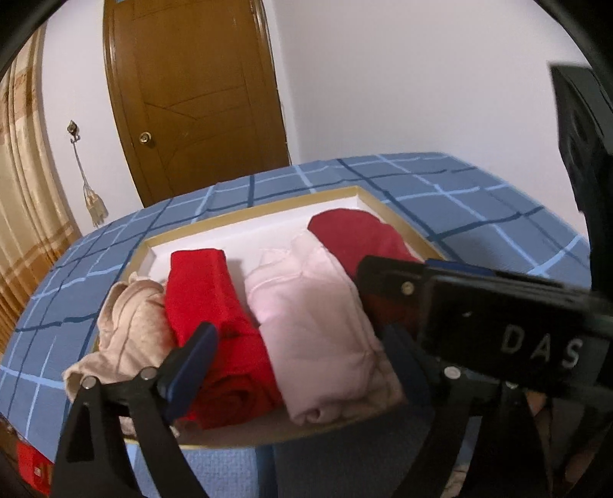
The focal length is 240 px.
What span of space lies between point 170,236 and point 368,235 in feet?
0.851

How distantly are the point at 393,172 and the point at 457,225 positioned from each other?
0.215 metres

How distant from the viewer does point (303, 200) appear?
0.973ft

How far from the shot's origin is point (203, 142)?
3.543ft

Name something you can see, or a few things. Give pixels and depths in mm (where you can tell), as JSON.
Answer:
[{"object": "dark red roll", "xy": [356, 234], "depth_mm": 180}, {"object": "shallow white drawer", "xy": [143, 249], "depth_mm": 274}, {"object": "striped curtain", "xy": [27, 230]}, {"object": "brown door", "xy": [199, 96], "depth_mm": 924}, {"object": "bright red roll", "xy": [218, 307], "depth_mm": 153}, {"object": "red box", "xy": [33, 467]}]

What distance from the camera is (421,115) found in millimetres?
543

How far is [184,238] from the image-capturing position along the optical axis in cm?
29.4

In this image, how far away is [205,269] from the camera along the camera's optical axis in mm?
188

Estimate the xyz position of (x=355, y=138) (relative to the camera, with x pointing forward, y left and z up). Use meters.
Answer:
(0.881, -0.240, 0.528)

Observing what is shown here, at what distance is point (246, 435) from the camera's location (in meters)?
0.106

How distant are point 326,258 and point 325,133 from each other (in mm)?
1091

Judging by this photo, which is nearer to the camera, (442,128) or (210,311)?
(210,311)

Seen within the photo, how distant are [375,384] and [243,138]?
1.370m

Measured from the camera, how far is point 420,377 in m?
0.066

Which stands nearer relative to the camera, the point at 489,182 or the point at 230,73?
the point at 489,182

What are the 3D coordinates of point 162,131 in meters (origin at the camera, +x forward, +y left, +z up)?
(0.926, 0.711, 0.681)

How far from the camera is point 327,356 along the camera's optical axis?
11.9 centimetres
